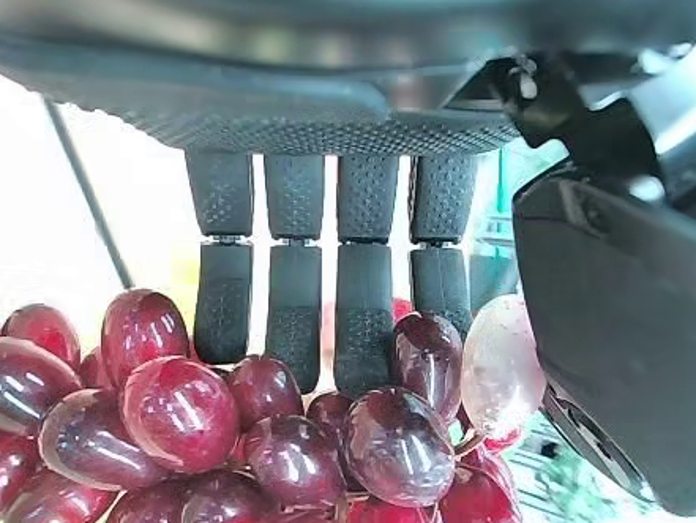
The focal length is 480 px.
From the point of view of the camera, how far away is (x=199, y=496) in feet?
0.255

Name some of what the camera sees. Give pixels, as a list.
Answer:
- red grapes [187, 441]

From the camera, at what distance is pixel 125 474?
0.264 ft

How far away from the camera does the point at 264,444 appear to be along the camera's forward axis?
80mm

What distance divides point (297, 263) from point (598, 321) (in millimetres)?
77

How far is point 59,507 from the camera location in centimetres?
8.9

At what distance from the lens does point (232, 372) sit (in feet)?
0.306

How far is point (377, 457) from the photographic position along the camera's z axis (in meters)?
0.072

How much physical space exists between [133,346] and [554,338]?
74 millimetres

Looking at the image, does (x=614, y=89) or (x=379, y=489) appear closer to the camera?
(x=614, y=89)

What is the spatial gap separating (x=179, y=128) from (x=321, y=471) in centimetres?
6.1

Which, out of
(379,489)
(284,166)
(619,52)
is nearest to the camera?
(619,52)

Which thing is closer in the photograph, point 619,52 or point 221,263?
point 619,52

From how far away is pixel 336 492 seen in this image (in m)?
0.082

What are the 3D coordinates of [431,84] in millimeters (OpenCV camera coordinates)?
(9, -19, 55)

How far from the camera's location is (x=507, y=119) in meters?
0.069

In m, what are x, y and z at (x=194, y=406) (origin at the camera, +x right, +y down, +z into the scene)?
(-0.025, 0.024, 0.077)
